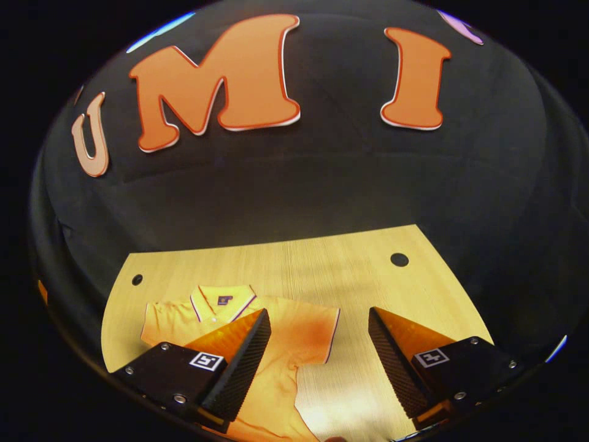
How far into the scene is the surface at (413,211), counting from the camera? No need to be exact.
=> 0.52 metres
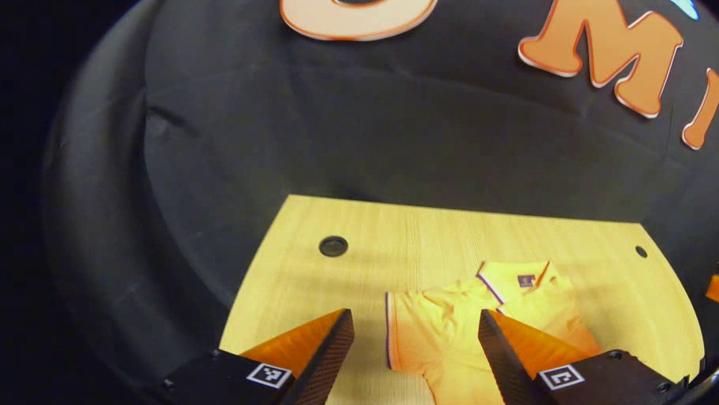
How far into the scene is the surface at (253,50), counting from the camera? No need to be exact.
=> 0.36 metres
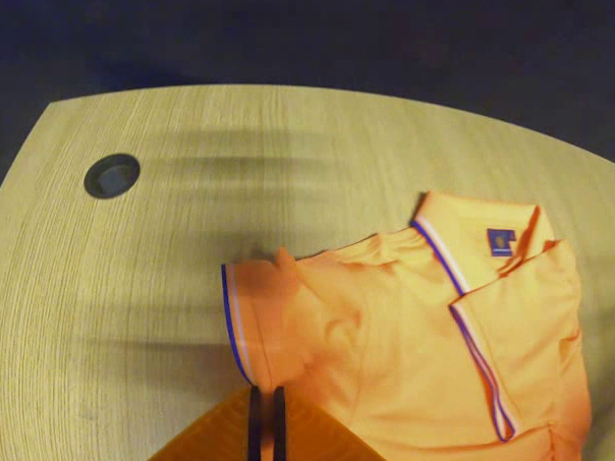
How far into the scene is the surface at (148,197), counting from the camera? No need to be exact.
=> 0.27 metres
